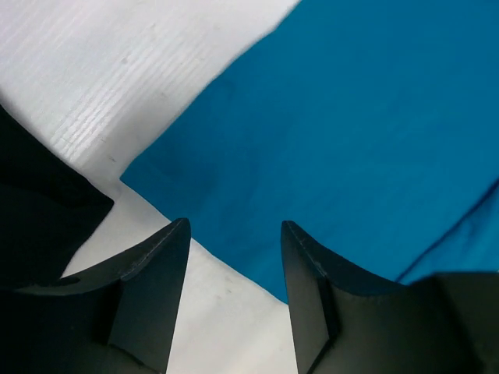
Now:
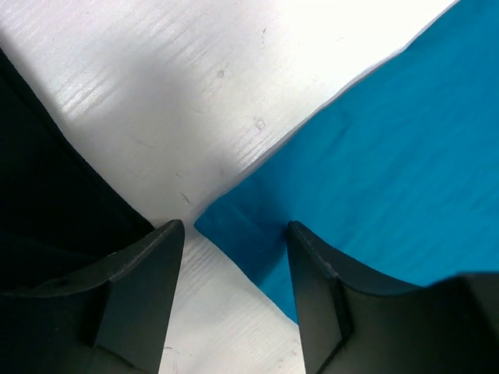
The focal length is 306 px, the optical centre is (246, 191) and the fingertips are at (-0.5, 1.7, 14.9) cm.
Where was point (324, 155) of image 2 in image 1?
[218, 117]
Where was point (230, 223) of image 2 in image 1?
[149, 176]
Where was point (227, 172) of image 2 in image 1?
[141, 136]
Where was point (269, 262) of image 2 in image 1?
[187, 208]
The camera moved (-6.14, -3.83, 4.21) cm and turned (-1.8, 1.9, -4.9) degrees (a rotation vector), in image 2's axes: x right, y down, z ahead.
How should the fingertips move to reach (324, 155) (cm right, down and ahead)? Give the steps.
In image 1: (218, 117)
Lens distortion: small
Corrected for the turn = (218, 117) rotated by (1.8, -1.9, 4.9) degrees = (214, 104)
Disparity in x = 214 - 324 = -110 px
Pixels from centre = 214 - 246 = -32 px
Depth = (focal length * move right - pixels from centre * move ahead) / disparity = (306 * (-6.14) - (-32) * 4.21) / (-110) = (-1878.84 - (-134.72)) / (-110) = -1744.12 / (-110) = 15.9 cm
Right of the camera = (x - centre x) * depth / focal length = (324 - 246) * 15.9 / 306 = 4.1 cm
Down from the camera = (y - centre y) * depth / focal length = (155 - 191) * 15.9 / 306 = -1.9 cm
Offset = (right, down, depth) - fingertips = (4.1, -1.9, 15.9) - (-0.5, 1.7, 14.9) = (4.6, -3.6, 1.0) cm
Between the fingers? no
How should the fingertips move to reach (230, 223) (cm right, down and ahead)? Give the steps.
In image 1: (149, 176)
Lens distortion: small
Corrected for the turn = (149, 176) rotated by (1.8, -1.9, 4.9) degrees = (140, 157)
Disparity in x = 140 - 230 = -90 px
Pixels from centre = 140 - 246 = -106 px
Depth = (focal length * move right - pixels from centre * move ahead) / disparity = (306 * (-6.14) - (-106) * 4.21) / (-90) = (-1878.84 - (-446.26)) / (-90) = -1432.58 / (-90) = 15.9 cm
Right of the camera = (x - centre x) * depth / focal length = (230 - 246) * 15.9 / 306 = -0.8 cm
Down from the camera = (y - centre y) * depth / focal length = (223 - 191) * 15.9 / 306 = 1.7 cm
Offset = (right, down, depth) - fingertips = (-0.8, 1.7, 15.9) - (-0.5, 1.7, 14.9) = (-0.3, 0.0, 1.0) cm
Between the fingers? maybe
